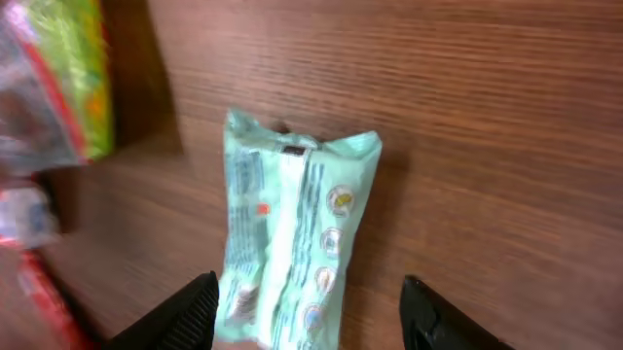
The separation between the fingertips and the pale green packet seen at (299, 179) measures 0.052 m.
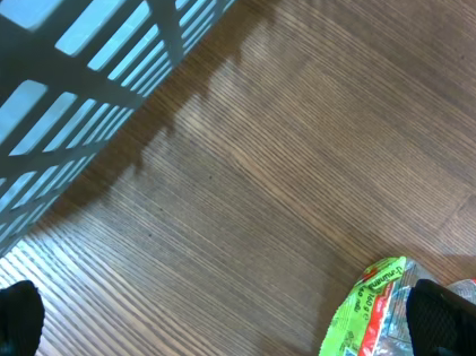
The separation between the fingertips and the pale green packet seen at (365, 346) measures 0.205 m.
